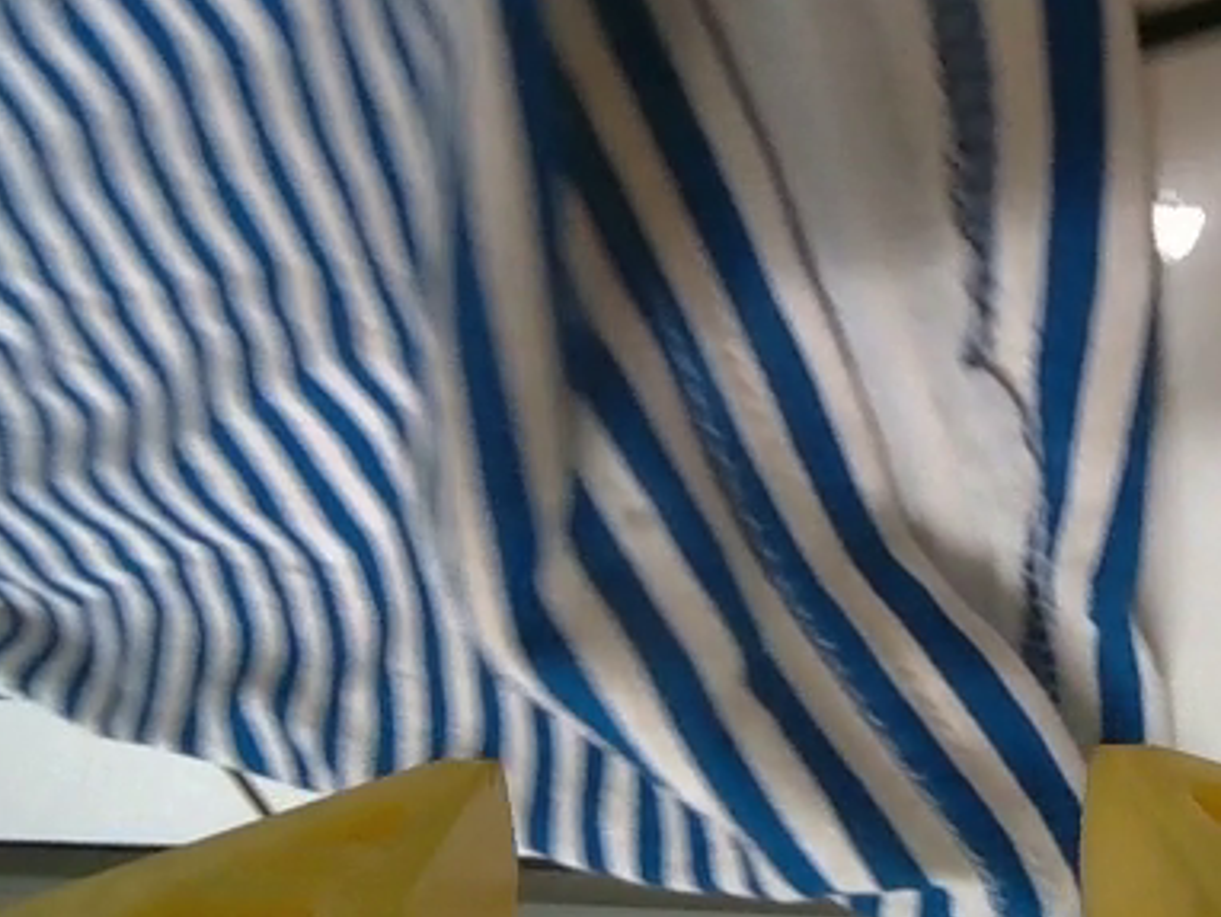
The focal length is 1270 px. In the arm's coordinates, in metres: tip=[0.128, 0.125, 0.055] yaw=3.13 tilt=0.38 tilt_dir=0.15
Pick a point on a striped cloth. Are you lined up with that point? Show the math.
Striped cloth: pixel (644, 468)
Going straight down, the gripper lands at: (948, 483)
Offset right in the image: about -0.029 m
Offset up in the image: about 0.002 m
Image right, in the arm's axes = (cos(yaw), sin(yaw)) = (cos(3.13), sin(3.13)) = (-1.000, 0.012)
Image up, in the arm's axes = (-sin(yaw), cos(yaw)) = (-0.012, -1.000)
Move = offset right * image right + offset up * image up = -0.029 * (-1.000, 0.012) + 0.002 * (-0.012, -1.000) = (0.029, -0.002) m
Goal = tip + move = (0.128, 0.125) + (0.029, -0.002) = (0.157, 0.123) m
Distance to move = sqrt(0.029^2 + (-0.002)^2) = 0.029 m
Lined up (within 0.02 m)? 0.029 >= 0.02, so no
